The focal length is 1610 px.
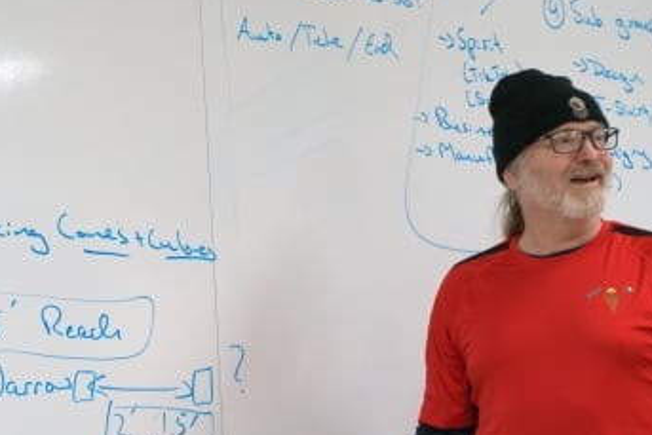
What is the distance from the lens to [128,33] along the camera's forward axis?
2690 millimetres

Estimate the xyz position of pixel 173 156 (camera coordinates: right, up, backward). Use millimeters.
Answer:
(-258, 103, -2714)

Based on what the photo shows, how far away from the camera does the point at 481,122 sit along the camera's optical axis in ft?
10.3

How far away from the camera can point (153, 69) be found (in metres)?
2.71

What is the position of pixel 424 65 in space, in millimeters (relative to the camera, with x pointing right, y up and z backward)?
(188, 290, -3083)

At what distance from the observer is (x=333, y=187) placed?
2921 mm

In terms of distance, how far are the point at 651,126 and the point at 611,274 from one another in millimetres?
915

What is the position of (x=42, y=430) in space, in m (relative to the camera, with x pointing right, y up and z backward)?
(-0.44, -0.33, -2.50)

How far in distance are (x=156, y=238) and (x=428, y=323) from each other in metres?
0.55

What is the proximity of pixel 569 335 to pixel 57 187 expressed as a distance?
84 cm

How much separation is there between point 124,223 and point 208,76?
316 mm

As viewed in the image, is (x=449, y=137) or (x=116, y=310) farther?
(x=449, y=137)

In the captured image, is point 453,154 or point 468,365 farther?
point 453,154

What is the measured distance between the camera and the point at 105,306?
260 cm

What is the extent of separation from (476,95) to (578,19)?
34 cm

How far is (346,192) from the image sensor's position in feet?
9.64

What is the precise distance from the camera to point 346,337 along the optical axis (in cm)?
290

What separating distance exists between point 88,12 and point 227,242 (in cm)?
46

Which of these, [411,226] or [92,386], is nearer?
[92,386]

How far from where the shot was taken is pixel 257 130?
283 centimetres

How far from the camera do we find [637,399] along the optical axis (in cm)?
248
